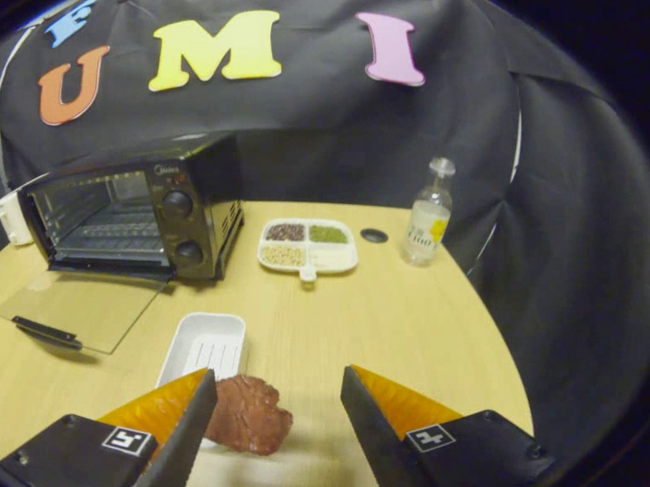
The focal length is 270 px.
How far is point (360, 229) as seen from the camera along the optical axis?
0.528 m

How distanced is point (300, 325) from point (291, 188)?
0.478 metres

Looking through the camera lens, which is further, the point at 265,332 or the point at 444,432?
the point at 265,332

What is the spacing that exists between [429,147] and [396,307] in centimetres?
54.5

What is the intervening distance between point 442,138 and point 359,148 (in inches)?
9.81

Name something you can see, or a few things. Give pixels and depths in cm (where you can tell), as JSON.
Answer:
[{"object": "black toaster oven", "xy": [140, 215], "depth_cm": 42.7}, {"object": "white rectangular tray", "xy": [206, 345], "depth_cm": 23.6}, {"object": "clear glass bottle", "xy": [428, 213]}, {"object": "white divided dish", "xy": [308, 245], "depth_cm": 42.7}]

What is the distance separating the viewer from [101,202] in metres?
0.417

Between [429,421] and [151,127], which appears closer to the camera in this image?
[429,421]

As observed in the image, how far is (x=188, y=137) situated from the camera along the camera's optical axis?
39.4 cm

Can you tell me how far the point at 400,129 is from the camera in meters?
0.621

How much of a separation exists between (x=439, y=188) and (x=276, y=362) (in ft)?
1.147

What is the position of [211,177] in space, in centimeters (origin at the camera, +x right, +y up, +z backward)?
(-14.0, 10.1, -30.8)

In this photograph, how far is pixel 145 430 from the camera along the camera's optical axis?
5.5cm

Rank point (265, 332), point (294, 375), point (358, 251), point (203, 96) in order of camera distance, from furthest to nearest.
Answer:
point (203, 96) → point (358, 251) → point (265, 332) → point (294, 375)

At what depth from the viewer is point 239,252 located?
0.431 meters

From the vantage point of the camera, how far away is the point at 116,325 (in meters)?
0.244

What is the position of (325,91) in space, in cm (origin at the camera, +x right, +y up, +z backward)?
(2.2, 43.5, -55.5)

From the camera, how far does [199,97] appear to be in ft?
1.716
